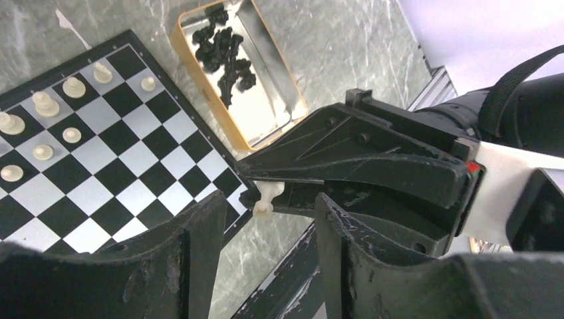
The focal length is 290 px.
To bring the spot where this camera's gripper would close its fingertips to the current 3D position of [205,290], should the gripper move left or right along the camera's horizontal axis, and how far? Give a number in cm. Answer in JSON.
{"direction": "left", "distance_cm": 2.5}

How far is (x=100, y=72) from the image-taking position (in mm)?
315

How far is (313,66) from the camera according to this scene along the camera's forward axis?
1.662 feet

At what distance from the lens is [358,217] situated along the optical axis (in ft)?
0.551

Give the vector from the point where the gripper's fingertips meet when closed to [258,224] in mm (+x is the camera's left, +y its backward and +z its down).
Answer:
(29, -287, 78)

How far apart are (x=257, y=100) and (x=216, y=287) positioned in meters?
0.278

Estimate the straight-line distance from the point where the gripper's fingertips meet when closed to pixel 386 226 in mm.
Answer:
71

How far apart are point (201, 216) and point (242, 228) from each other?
323mm

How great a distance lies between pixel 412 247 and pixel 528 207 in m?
0.057

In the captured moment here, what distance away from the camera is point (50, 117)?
0.295 m

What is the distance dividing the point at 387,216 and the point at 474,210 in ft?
0.146

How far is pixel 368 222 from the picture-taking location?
167 mm

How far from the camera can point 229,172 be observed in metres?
0.398

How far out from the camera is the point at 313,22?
51.1 cm

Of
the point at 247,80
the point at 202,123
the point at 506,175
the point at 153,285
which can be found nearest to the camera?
the point at 153,285

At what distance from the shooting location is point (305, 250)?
477 mm

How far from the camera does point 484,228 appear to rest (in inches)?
6.02

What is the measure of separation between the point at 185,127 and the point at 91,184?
12.3 centimetres

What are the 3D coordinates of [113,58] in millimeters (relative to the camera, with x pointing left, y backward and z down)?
(194, -328, -119)

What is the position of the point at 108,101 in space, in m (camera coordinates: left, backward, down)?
(0.197, -0.323, -0.068)

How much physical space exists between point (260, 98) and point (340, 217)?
0.364m

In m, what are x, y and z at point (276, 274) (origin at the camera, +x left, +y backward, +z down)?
(0.008, -0.448, 0.177)

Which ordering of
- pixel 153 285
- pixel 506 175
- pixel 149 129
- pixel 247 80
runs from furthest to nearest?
pixel 247 80
pixel 149 129
pixel 506 175
pixel 153 285

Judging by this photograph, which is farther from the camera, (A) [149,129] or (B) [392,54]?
(B) [392,54]

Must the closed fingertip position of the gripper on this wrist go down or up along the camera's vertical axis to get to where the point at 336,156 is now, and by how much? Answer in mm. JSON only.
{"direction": "up", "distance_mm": 20}

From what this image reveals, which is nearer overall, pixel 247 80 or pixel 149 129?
pixel 149 129

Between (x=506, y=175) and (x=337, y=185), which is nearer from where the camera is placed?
(x=506, y=175)
